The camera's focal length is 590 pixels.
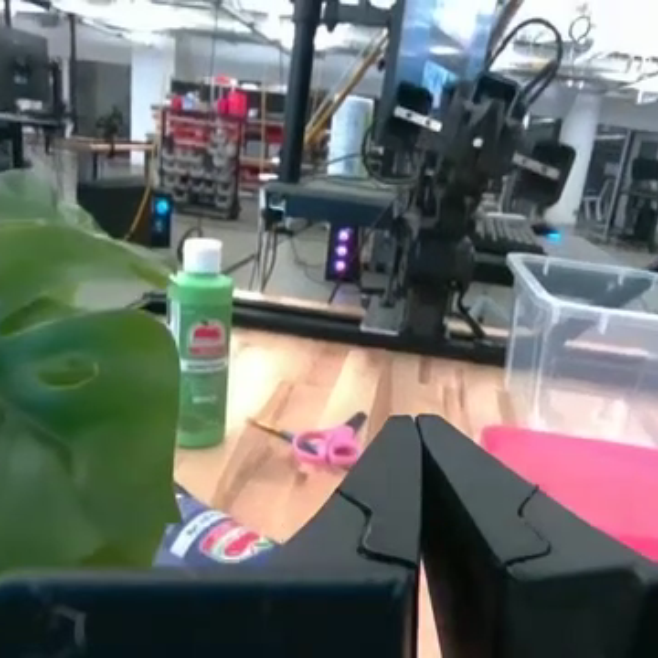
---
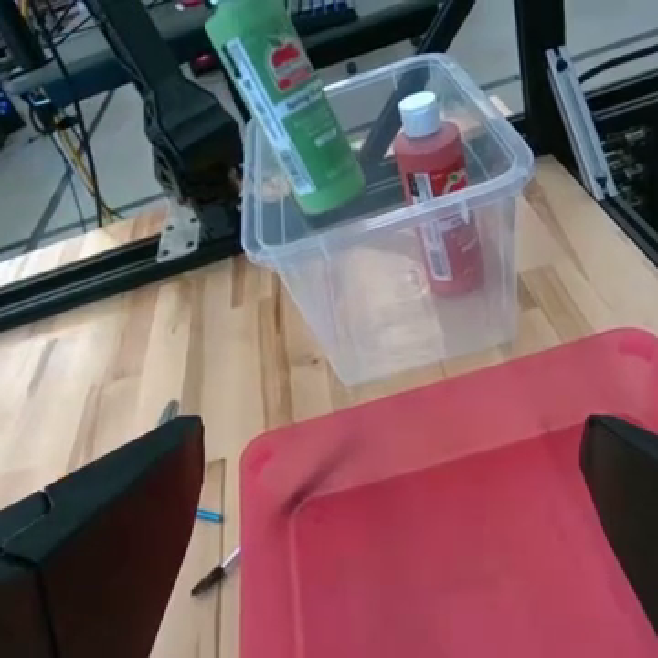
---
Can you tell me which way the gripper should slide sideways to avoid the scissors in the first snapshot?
right
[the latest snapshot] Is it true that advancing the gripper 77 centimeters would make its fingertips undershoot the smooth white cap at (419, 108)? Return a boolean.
False
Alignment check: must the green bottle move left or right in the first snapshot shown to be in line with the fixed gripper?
right
